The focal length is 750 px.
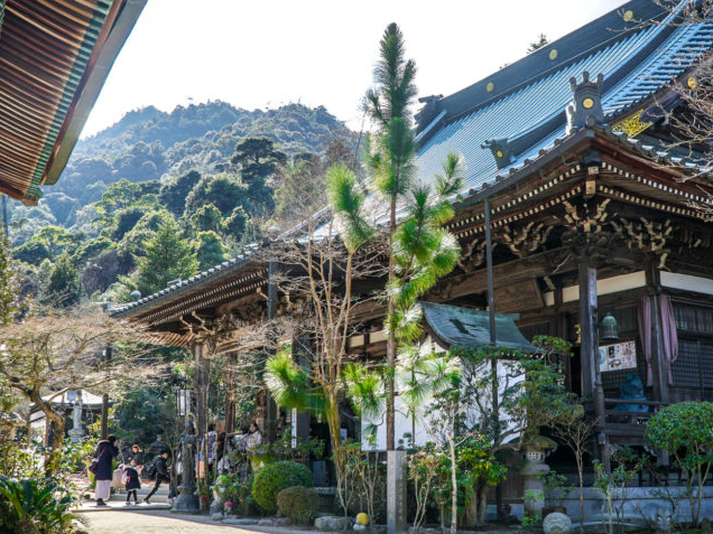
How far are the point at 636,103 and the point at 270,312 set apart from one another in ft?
23.5

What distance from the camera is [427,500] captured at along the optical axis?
31.2 ft

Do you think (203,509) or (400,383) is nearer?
(400,383)

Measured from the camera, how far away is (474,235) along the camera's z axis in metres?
12.4

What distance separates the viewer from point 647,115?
12.3m

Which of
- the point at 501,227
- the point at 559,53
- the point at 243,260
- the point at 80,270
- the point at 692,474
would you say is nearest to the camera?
the point at 692,474

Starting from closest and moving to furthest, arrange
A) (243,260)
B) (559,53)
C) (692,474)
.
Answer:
(692,474) → (243,260) → (559,53)

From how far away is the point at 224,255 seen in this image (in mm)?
44122

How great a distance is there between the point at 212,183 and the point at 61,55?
51.1 m

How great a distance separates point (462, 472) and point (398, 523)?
40.5 inches

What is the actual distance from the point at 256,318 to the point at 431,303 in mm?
7061

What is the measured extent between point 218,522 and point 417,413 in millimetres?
3969

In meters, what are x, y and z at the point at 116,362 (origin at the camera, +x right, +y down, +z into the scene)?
(-6.68, 2.66, 21.27)

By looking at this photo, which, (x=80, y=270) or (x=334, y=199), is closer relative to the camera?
(x=334, y=199)

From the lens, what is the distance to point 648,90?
12.4 metres

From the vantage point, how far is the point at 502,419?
32.7ft

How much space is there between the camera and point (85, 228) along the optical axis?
7349 cm

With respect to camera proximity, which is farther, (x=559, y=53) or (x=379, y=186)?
(x=559, y=53)

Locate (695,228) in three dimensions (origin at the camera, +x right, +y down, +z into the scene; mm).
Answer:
(5394, -605, 11577)

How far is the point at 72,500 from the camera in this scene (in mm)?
7828

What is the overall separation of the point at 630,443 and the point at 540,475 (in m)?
1.81

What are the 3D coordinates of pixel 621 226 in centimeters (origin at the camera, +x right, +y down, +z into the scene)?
(403, -61, 1111)

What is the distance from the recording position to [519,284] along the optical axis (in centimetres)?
1308
